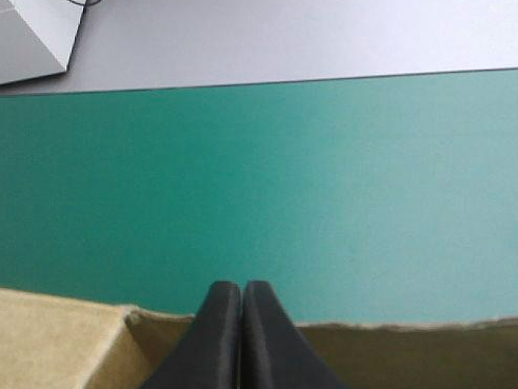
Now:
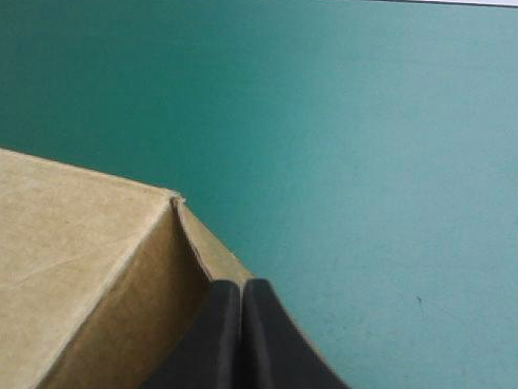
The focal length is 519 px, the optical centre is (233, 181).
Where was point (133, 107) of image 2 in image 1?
[122, 208]
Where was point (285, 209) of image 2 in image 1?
[282, 299]
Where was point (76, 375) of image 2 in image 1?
out of view
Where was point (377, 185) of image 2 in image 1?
[373, 264]
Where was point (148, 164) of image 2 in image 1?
[141, 266]
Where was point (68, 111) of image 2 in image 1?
[60, 219]
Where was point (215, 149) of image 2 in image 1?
[206, 242]
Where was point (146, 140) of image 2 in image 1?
[137, 241]
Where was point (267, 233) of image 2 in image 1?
hidden
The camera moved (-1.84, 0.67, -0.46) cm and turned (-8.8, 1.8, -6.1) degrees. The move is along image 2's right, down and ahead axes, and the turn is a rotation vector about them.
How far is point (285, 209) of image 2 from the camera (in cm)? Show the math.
Match in image 1: (282, 299)
Lens distortion: small
With the camera's turn undone = (282, 299) rotated by (8.8, -1.8, 6.1) degrees = (256, 221)
Shift in x = 256 - 285 = -29 px
Pixels from centre = 256 - 233 = 23 px
Depth = (focal length * move right - pixels from centre * move ahead) / shift = (519 * (-1.84) - 23 * (-0.46)) / (-29) = (-954.96 - (-10.58)) / (-29) = -944.38 / (-29) = 32.6 cm
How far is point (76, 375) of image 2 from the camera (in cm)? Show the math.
Match in image 1: out of view, so can't triangulate
Depth ≈ 11.8 cm
